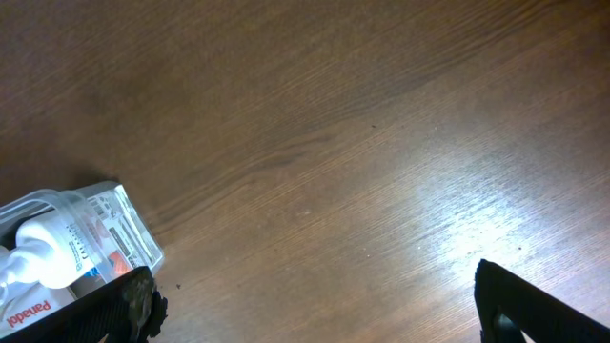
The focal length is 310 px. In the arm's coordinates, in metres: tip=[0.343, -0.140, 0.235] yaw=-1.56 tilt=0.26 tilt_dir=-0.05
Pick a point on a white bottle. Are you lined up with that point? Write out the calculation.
White bottle: at (50, 260)
Where the gripper would land: (299, 165)
Offset right in the image: about -0.199 m
Offset up in the image: about -0.061 m
Image right, in the arm's axes = (cos(yaw), sin(yaw)) = (cos(-1.56), sin(-1.56)) = (0.011, -1.000)
Image up, in the arm's axes = (-sin(yaw), cos(yaw)) = (1.000, 0.011)
Move = offset right * image right + offset up * image up = -0.199 * (0.011, -1.000) + (-0.061) * (1.000, 0.011) = (-0.063, 0.198) m
New position = tip + move = (0.343, -0.140) + (-0.063, 0.198) = (0.280, 0.058) m
Length of the move = sqrt((-0.063)^2 + 0.198^2) = 0.208 m
Lined up (within 0.02 m)? 0.208 >= 0.02, so no
